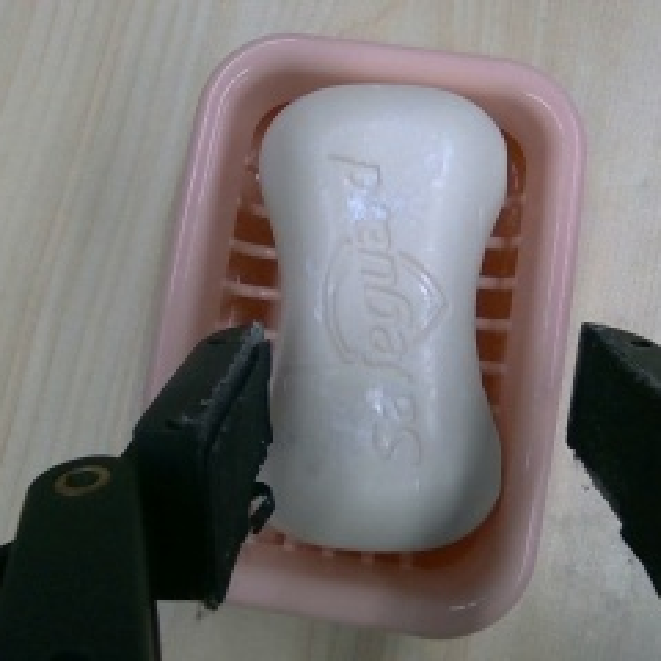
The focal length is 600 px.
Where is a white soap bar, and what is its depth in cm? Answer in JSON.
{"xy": [384, 158], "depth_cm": 11.2}
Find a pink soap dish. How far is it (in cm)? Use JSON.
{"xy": [436, 593], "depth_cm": 12.2}
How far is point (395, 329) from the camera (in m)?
0.109
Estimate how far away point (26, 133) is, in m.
0.165
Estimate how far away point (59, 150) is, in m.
0.165
